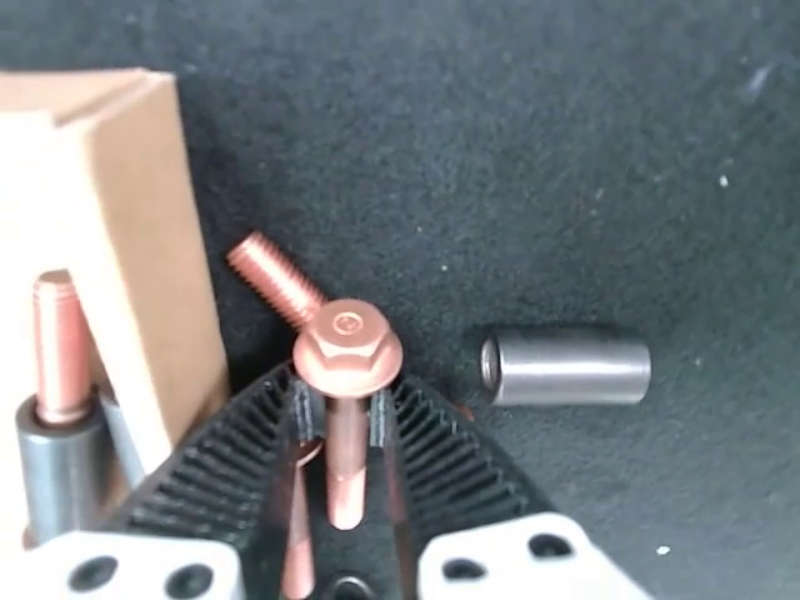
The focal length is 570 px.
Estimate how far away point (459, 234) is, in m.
0.115
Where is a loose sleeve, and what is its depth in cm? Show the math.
Pixel: (570, 368)
Edge pixels: (480, 367), (650, 364)
Size in the image = sqrt((650 - 480)^2 + (367 - 364)^2) = 170 px
True size ≈ 3.5 cm
Depth = focal length * true size / size in the image = 570 * 3.5 / 170 = 11.7 cm
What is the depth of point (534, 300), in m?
0.123
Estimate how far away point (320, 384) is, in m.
0.106
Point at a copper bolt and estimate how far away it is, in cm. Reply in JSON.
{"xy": [349, 350], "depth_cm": 10.4}
